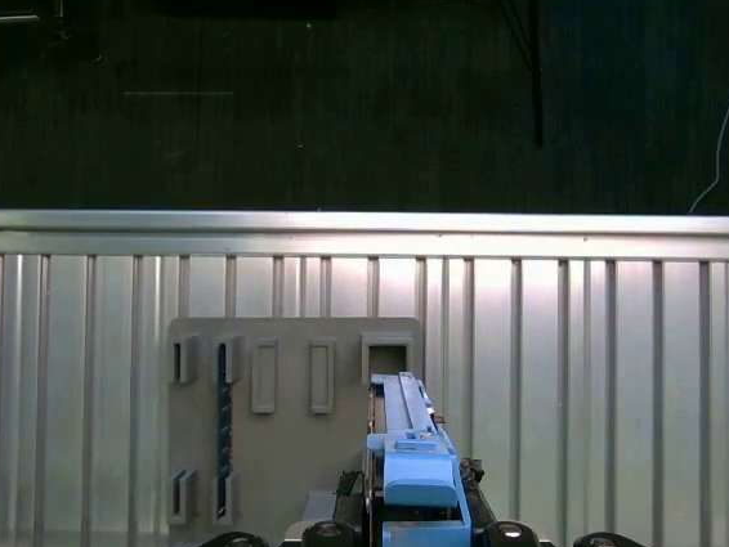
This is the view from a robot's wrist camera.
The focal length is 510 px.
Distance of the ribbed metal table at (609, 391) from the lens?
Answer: The depth is 16.5in.
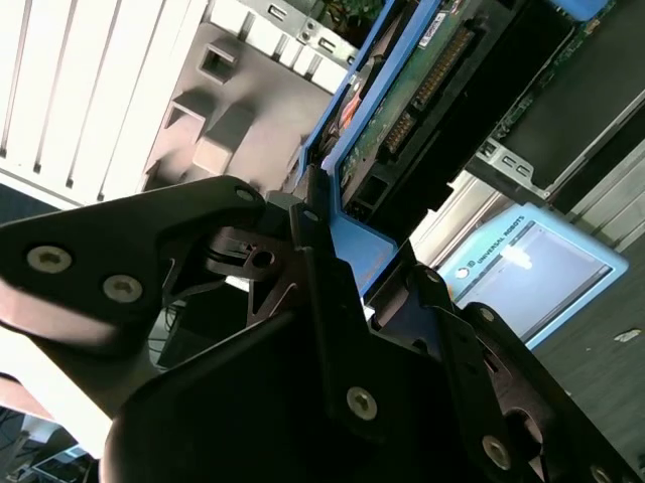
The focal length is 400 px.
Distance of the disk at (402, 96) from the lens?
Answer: The depth is 5.3in.
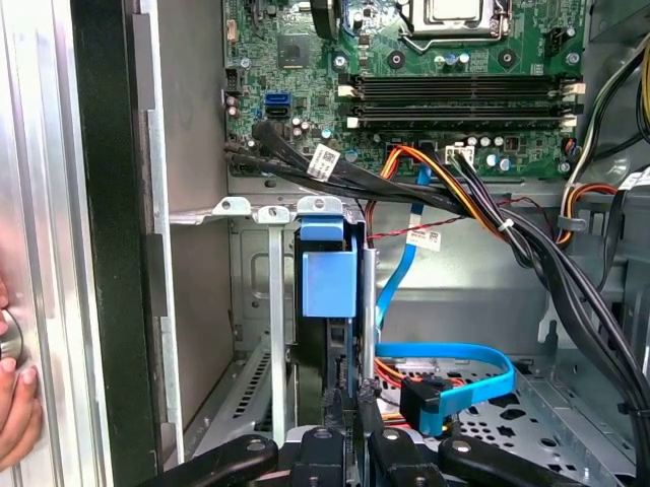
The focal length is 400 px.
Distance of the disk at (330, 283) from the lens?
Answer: The depth is 6.2in.
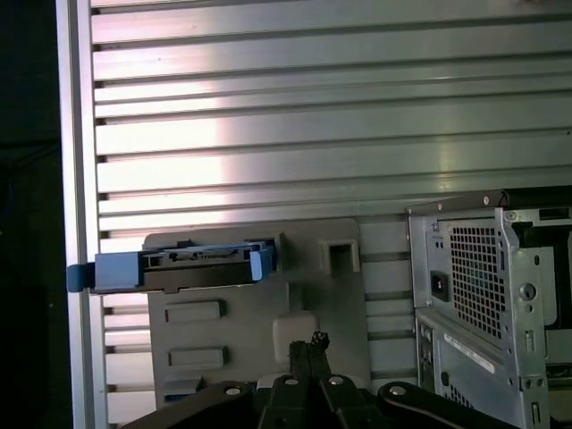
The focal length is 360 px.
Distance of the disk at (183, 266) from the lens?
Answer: The depth is 8.3in.
